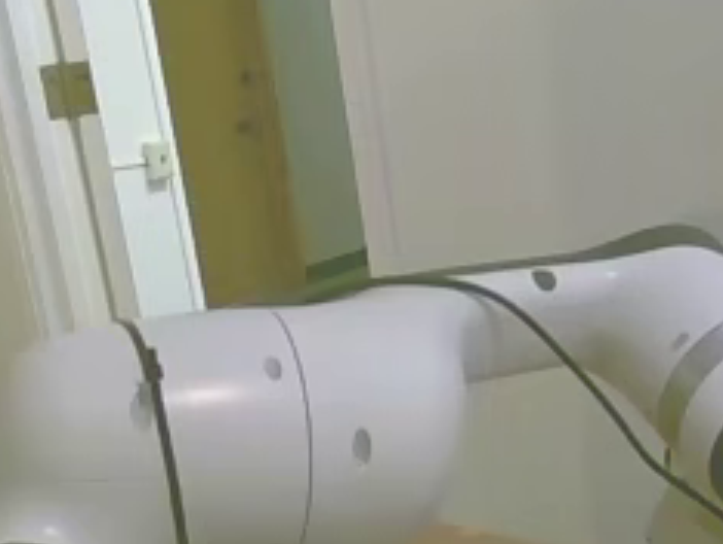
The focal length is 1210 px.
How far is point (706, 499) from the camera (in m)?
0.742
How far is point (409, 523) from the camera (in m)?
0.482
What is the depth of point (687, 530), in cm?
75.9
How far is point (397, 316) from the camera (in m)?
0.503
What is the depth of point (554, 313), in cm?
62.7
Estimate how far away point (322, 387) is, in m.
0.454
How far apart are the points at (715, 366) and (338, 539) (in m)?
0.219
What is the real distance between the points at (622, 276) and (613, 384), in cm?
6.1
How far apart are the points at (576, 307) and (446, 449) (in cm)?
18.0
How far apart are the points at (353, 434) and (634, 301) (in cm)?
23.4
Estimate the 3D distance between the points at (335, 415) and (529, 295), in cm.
18.9
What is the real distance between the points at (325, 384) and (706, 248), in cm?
28.5
